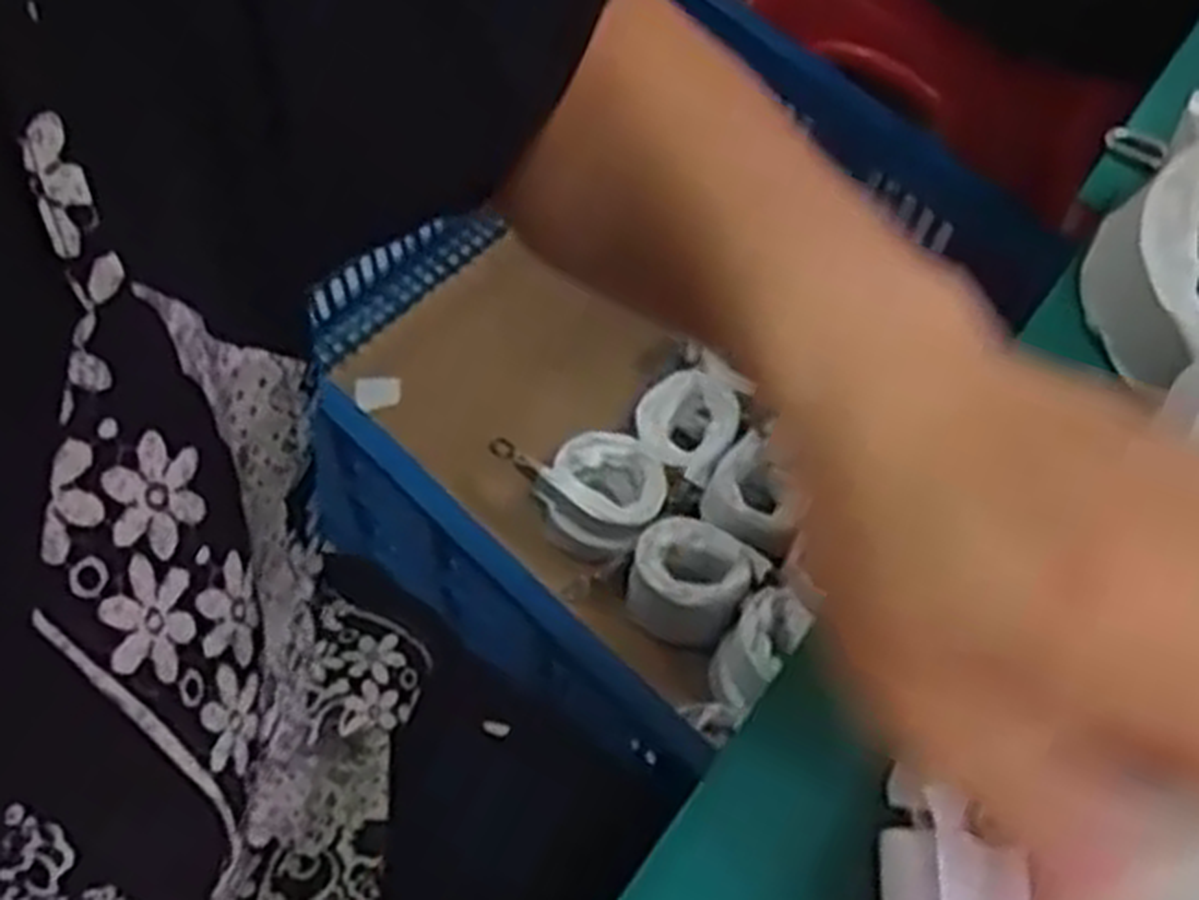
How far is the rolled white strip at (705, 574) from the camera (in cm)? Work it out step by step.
Opposite edges: (720, 529), (648, 633)
Physical size: about 11.6 cm
Size in the image = sqrt((720 - 648)^2 + (633 - 529)^2) = 126 px
Focal length: about 1260 px
Distance from the camera = focal length * physical size / size in the image = 1260 * 11.6 / 126 = 116.0 cm
